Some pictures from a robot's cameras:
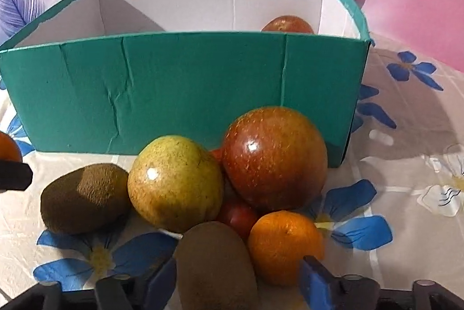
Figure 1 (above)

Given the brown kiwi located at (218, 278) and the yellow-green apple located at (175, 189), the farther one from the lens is the yellow-green apple.
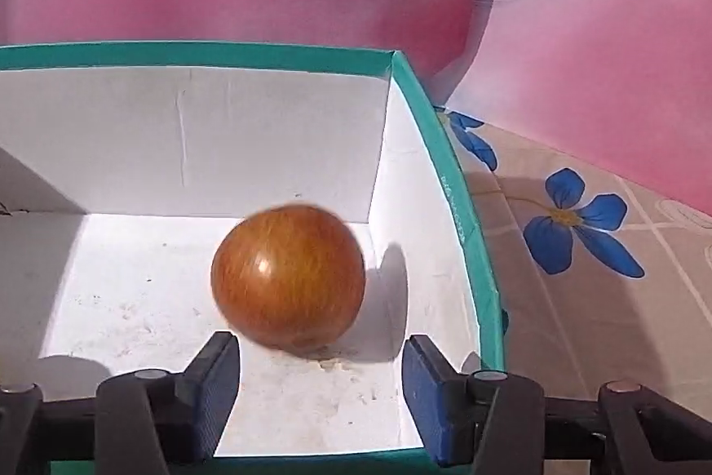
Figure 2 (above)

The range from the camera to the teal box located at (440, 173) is 0.224 meters.
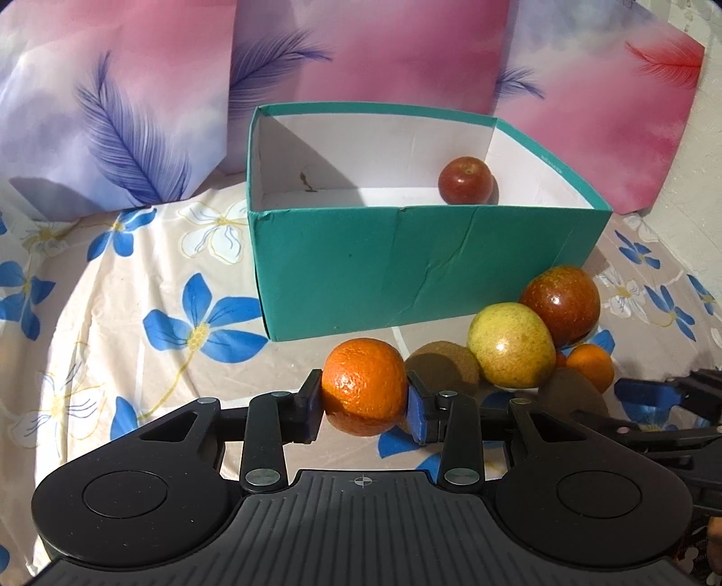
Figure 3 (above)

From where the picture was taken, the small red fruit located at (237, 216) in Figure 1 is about 0.205 meters away.
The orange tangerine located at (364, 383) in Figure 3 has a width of 0.032 meters.
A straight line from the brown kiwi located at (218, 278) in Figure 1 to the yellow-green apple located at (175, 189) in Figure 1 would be 0.057 meters long.
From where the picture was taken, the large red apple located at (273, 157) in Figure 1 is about 0.185 meters away.
